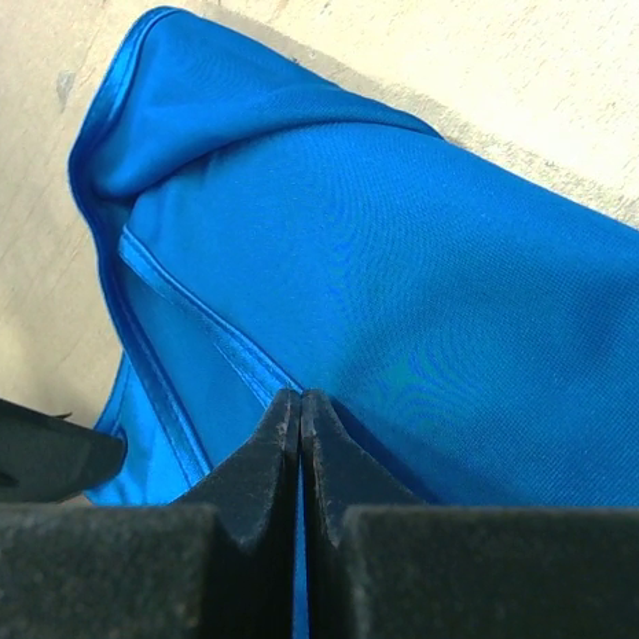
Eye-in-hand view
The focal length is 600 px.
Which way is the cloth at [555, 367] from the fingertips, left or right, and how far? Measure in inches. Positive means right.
1.9
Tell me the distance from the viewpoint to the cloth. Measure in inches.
4.4
